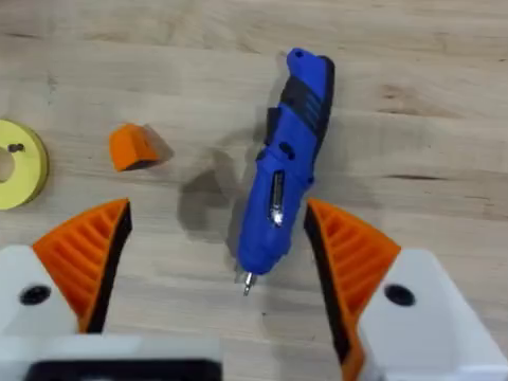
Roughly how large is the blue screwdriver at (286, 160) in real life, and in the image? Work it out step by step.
Physical size: about 20.1 cm
Edges: (258, 274), (313, 55)
Size in pixels = sqrt((313 - 258)^2 + (274 - 55)^2) = 226 px
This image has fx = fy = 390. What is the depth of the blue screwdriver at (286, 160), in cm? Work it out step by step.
Depth = focal length * physical size / size in pixels = 390 * 20.1 / 226 = 34.7 cm
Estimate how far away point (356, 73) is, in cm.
37.1
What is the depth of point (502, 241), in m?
0.38
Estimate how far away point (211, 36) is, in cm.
37.7
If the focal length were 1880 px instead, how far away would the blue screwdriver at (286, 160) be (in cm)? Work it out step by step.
Depth = focal length * physical size / size in pixels = 1880 * 20.1 / 226 = 167.2 cm
